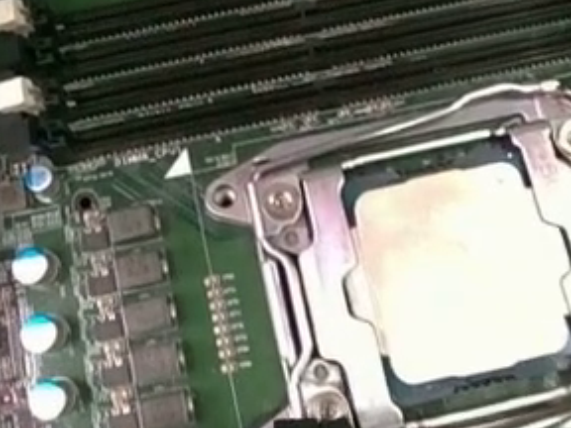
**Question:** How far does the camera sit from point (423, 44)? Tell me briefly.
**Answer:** The range from the camera to point (423, 44) is 19.0 cm.

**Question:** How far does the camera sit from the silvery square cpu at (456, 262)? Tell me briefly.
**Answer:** The range from the camera to the silvery square cpu at (456, 262) is 17.3 cm.

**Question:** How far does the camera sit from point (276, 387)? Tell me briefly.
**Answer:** The range from the camera to point (276, 387) is 17.6 cm.

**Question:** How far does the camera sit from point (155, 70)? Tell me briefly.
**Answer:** The range from the camera to point (155, 70) is 18.7 cm.

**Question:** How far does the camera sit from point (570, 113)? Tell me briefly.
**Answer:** The range from the camera to point (570, 113) is 18.3 cm.

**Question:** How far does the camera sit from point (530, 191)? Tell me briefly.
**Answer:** The range from the camera to point (530, 191) is 17.8 cm.

